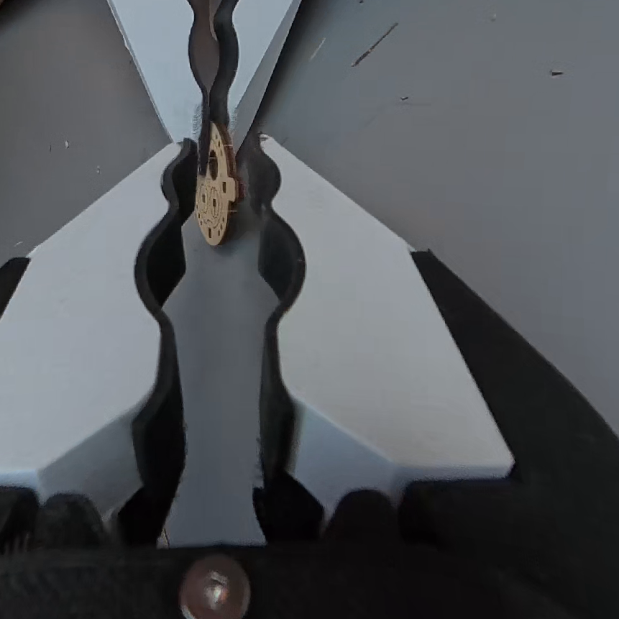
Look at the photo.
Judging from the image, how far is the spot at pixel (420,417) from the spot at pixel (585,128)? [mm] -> I'd say 96 millimetres.
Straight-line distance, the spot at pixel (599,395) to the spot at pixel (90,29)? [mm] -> Close to 270 millimetres.
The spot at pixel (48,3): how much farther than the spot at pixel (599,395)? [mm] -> 167 millimetres more distance.
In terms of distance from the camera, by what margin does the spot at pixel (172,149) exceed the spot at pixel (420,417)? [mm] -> by 42 millimetres
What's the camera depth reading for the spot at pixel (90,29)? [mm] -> 266 millimetres or so.
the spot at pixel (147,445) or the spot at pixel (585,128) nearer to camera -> The spot at pixel (147,445), by the look of it.
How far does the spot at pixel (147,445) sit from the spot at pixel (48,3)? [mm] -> About 328 millimetres, straight-line.
